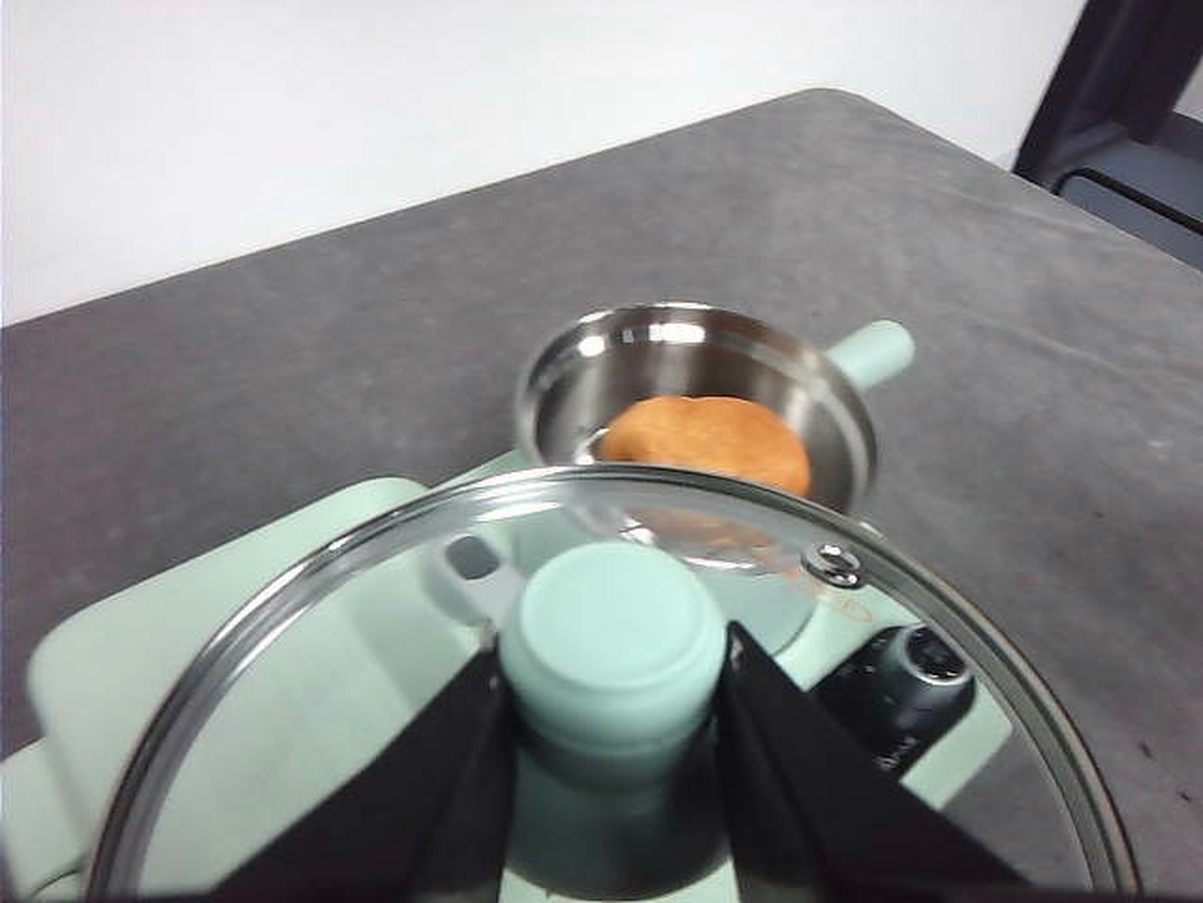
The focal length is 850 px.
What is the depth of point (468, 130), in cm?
70.8
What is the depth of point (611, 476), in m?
0.20
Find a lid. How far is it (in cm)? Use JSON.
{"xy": [499, 691], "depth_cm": 10.1}
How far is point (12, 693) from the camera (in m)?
0.39
